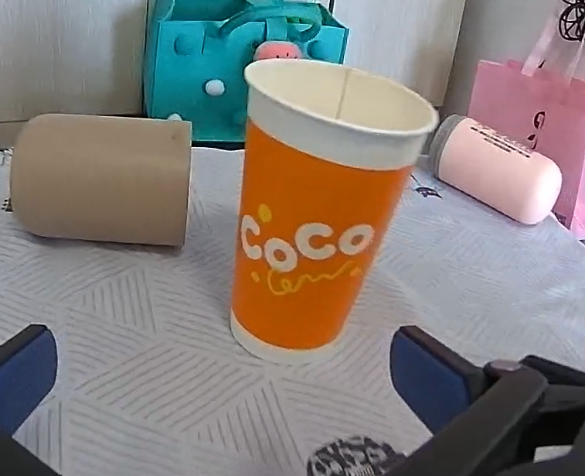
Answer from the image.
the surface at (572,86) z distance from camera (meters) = 0.849
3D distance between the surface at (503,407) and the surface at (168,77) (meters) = 0.750
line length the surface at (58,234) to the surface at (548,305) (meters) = 0.321
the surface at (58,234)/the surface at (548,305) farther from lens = surface at (548,305)
